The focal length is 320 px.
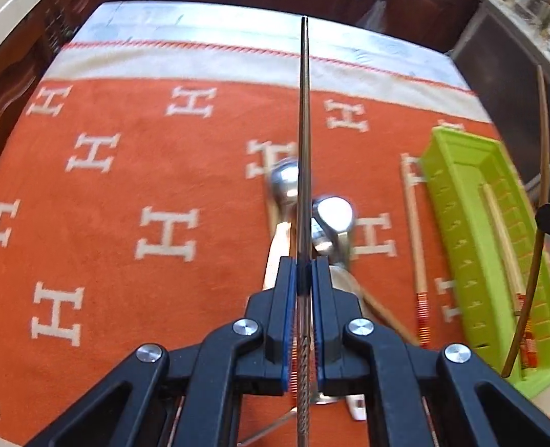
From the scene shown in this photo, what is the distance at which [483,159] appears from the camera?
34.1cm

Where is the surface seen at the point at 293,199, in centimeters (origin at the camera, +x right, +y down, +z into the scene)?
(1.6, -2.0, 26.6)

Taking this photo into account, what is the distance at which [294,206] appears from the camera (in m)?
0.266

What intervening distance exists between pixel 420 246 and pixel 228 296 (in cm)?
18.4

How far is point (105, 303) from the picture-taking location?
20.7cm

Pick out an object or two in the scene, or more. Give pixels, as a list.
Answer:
- grey metal chopstick (305, 114)

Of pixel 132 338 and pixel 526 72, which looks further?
pixel 526 72

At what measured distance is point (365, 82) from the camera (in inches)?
15.04

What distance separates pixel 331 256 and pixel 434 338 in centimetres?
12.4

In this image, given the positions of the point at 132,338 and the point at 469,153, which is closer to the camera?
the point at 132,338

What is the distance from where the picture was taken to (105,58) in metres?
0.313

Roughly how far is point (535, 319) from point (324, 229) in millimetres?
269

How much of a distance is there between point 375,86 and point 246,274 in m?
0.307

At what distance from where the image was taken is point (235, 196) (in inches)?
10.58

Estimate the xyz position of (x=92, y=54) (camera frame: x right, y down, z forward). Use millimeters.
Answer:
(-242, -205, 312)

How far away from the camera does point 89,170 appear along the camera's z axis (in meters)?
0.249

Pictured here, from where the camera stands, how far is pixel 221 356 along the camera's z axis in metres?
0.074

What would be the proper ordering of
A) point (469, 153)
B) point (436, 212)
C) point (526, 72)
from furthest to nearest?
point (526, 72)
point (469, 153)
point (436, 212)
